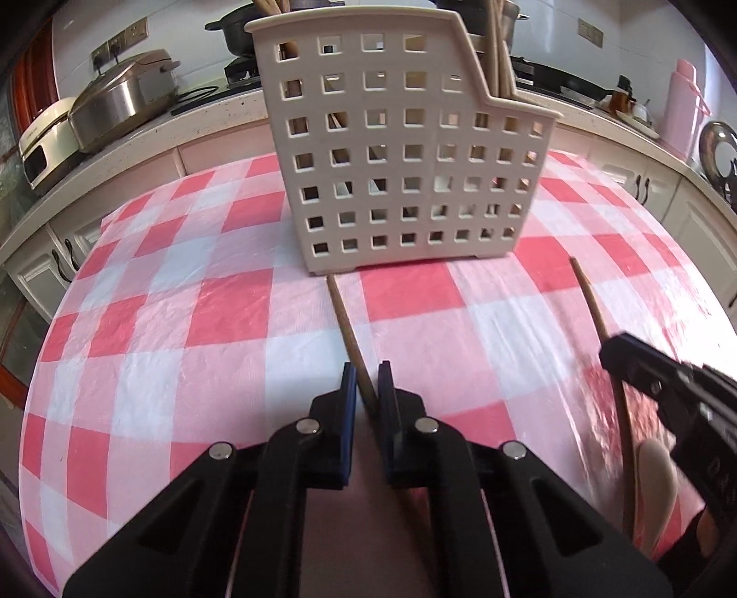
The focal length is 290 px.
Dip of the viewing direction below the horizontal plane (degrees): 50
